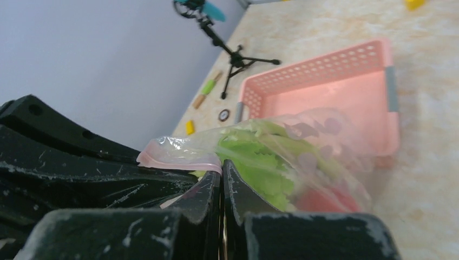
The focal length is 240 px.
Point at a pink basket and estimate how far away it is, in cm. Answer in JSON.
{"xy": [343, 80], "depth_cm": 48.7}
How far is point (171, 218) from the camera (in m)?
0.03
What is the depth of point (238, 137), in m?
0.19
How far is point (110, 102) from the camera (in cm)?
72.6
